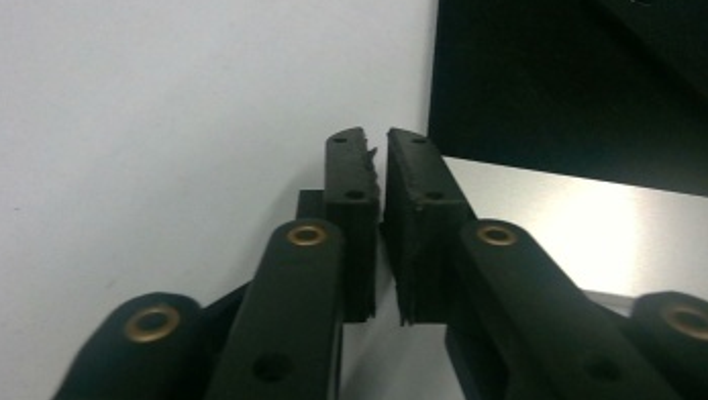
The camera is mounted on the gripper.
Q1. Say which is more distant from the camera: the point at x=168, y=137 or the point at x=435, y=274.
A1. point at x=168, y=137

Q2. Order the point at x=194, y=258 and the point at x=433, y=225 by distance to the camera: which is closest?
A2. point at x=433, y=225

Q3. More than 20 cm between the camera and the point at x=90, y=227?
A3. No

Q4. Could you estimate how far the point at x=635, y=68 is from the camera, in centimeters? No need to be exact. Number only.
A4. 13

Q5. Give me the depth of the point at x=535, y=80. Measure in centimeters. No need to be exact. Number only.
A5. 13

